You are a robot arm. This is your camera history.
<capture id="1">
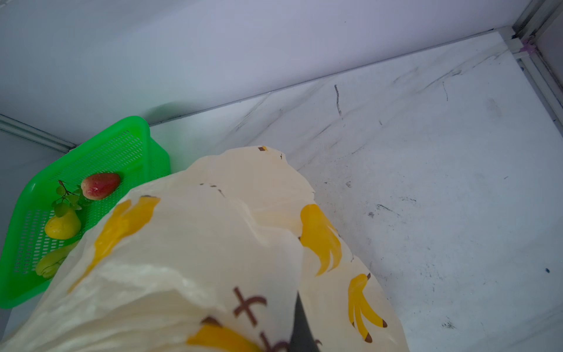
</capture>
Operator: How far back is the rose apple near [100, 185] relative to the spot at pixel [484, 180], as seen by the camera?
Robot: 18.5 cm
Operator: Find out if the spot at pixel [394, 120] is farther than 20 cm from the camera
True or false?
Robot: true
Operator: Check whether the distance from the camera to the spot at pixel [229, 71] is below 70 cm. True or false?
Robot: true
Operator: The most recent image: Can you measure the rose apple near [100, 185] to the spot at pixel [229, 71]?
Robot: 39.3 cm
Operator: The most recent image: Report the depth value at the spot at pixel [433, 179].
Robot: 29.7 cm
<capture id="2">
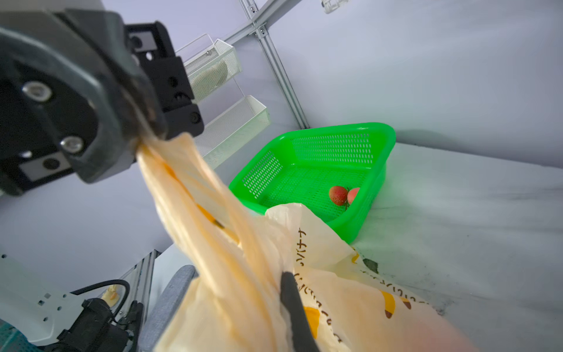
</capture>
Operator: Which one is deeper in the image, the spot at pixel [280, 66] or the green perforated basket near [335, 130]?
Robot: the spot at pixel [280, 66]
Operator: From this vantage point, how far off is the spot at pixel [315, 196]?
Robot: 47.8 cm
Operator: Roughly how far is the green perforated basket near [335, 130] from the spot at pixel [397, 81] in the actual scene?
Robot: 15.4 cm
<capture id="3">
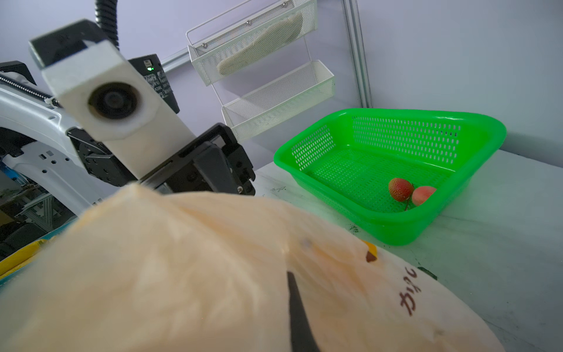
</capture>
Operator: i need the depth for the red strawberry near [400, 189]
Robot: 34.8 cm
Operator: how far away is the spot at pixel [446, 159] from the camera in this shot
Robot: 37.2 cm
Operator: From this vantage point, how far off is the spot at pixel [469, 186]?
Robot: 33.7 cm
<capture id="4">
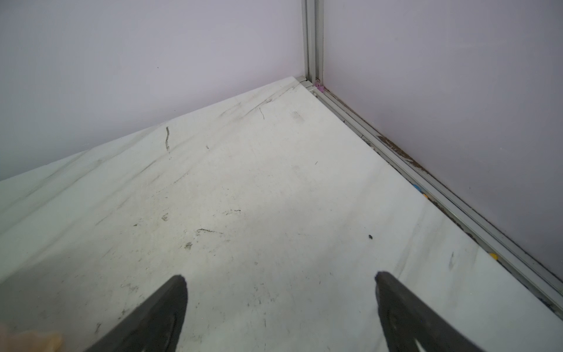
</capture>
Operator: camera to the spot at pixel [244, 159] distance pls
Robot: 29.3 cm
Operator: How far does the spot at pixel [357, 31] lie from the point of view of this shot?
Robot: 30.4 cm
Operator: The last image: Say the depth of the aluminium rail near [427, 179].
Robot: 25.3 cm
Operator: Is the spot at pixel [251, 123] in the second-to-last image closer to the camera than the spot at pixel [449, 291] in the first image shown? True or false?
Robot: false
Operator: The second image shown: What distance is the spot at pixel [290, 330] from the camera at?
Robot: 6.2 cm
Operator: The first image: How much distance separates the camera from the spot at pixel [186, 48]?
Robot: 37.5 cm
